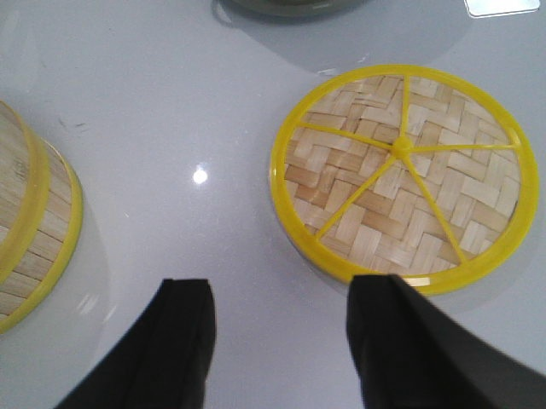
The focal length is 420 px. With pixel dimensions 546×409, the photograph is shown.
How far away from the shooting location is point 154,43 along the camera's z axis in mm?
486

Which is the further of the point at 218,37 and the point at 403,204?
the point at 218,37

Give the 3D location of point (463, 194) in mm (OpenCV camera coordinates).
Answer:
(153, 0, 334)

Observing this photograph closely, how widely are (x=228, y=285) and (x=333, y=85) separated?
0.21 metres

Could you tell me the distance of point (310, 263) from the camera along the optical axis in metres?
0.36

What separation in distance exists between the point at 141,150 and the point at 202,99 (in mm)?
84

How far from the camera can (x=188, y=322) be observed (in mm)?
91

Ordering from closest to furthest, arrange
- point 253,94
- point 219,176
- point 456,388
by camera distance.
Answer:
point 456,388 < point 219,176 < point 253,94

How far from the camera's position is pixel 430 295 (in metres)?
0.33

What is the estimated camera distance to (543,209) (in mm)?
356

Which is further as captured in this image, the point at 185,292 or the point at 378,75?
the point at 378,75

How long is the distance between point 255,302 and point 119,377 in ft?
0.92

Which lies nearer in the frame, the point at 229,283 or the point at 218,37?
the point at 229,283

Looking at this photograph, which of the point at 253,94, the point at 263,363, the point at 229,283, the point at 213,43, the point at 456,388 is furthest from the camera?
the point at 213,43

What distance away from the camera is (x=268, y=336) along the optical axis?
0.34m

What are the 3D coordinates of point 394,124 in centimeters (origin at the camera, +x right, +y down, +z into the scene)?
(10.6, -6.0, 36.0)

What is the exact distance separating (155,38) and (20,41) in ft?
0.57

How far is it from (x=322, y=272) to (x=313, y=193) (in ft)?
0.22

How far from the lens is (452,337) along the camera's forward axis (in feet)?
0.26

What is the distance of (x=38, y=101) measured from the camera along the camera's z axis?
0.47 m

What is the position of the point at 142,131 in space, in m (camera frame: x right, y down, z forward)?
(-0.132, -0.065, 0.436)

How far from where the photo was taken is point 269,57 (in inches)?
18.03

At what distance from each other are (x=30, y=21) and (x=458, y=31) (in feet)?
1.66
